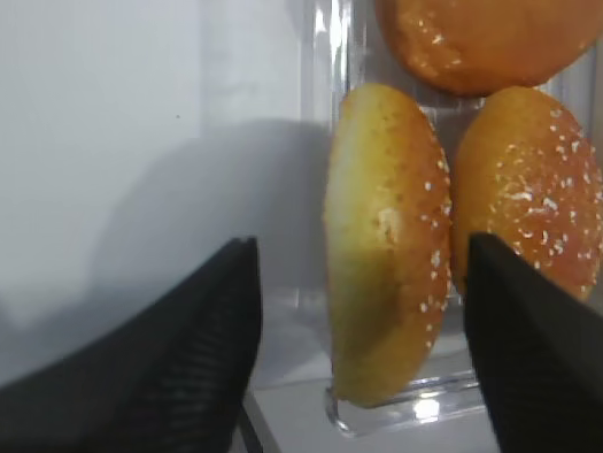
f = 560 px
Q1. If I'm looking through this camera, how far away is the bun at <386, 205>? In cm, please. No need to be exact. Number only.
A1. 13

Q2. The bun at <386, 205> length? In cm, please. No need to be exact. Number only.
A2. 8

